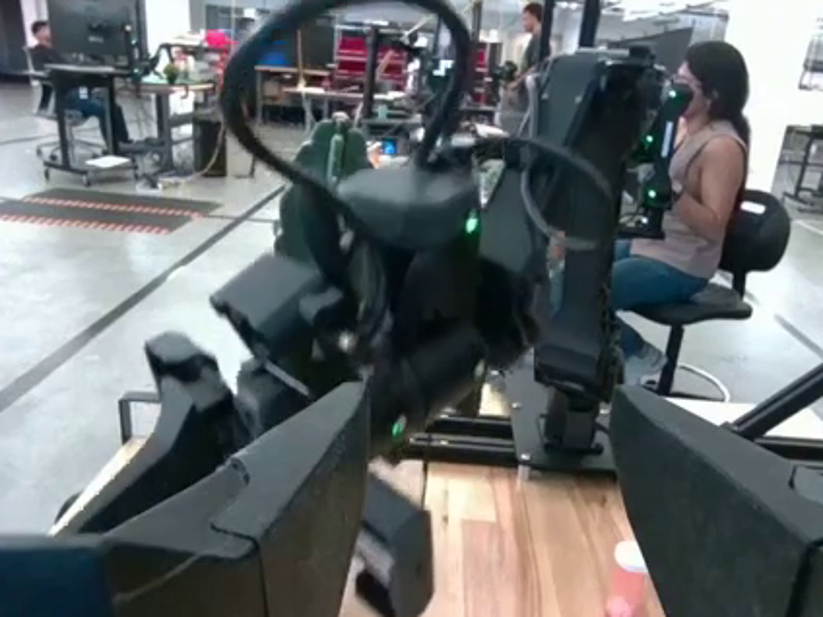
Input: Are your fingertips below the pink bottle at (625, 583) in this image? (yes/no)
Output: No.
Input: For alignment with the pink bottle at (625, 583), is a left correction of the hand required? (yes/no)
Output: No.
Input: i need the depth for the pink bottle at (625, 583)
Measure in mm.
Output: 484
